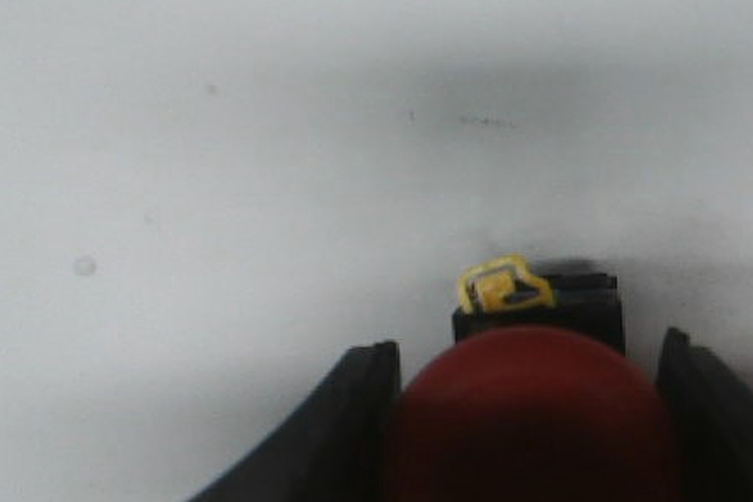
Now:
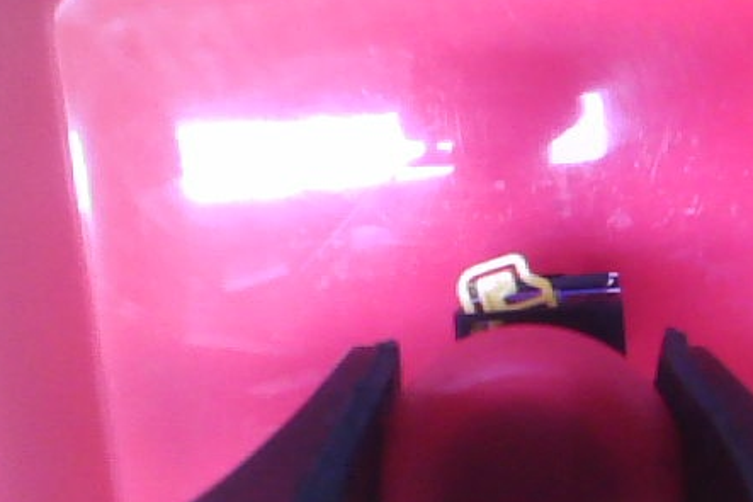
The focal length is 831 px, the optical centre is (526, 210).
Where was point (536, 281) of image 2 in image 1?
moved
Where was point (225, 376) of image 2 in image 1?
out of view
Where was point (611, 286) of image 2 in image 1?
moved
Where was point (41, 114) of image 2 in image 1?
out of view
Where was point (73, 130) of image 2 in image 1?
out of view
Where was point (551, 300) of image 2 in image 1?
moved
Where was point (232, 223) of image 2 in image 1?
out of view
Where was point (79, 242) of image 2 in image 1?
out of view
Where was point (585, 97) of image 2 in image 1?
out of view
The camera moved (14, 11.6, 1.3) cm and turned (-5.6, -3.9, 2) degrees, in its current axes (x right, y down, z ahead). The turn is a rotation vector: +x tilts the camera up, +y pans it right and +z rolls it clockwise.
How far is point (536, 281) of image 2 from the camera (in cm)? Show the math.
Same point in image 1: it moved, so can't triangulate
Depth by eye ~ 13.4 cm
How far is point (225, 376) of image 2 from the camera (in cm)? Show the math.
Same point in image 1: out of view, so can't triangulate
Depth by eye ~ 18.6 cm
